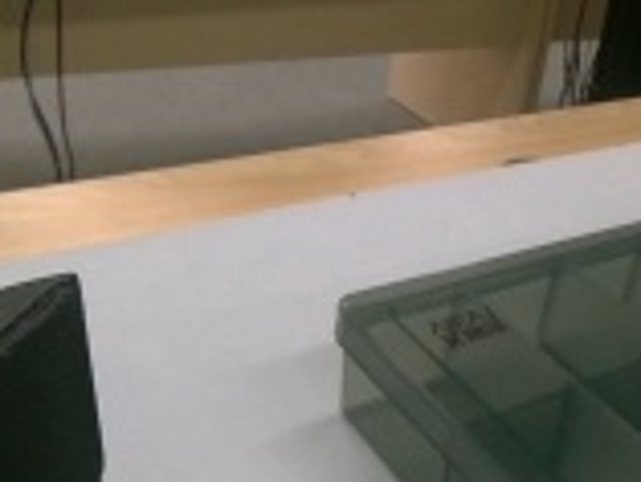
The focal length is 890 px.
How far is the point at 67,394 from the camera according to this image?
87 millimetres

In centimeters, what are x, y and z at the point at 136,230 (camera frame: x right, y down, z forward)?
(-9.1, -0.5, 46.6)

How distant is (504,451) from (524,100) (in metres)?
1.834

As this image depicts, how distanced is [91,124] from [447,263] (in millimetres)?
1944

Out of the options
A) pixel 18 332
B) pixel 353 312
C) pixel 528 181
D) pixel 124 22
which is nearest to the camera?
pixel 18 332

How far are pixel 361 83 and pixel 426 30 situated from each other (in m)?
0.774

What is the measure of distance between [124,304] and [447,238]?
15.7cm

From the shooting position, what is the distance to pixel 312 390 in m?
0.327

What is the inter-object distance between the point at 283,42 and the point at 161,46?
0.748 feet

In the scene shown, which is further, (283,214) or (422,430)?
(283,214)

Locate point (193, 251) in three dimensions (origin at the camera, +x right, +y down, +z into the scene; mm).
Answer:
(-55, 5, 409)

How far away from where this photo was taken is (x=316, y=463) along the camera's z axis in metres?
0.295

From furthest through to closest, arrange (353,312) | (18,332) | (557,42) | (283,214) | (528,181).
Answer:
(557,42) > (528,181) > (283,214) > (353,312) > (18,332)

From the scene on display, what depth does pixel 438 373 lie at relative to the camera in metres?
0.269

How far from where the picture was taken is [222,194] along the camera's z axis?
1.659ft

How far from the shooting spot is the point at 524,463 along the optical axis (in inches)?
9.25

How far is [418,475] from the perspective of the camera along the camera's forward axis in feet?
0.901

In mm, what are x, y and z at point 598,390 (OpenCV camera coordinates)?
(89, 48, 274)

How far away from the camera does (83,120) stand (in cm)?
225.5

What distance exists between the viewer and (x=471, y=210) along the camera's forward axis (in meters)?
0.463

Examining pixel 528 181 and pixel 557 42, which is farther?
pixel 557 42

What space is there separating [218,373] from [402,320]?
0.078 m
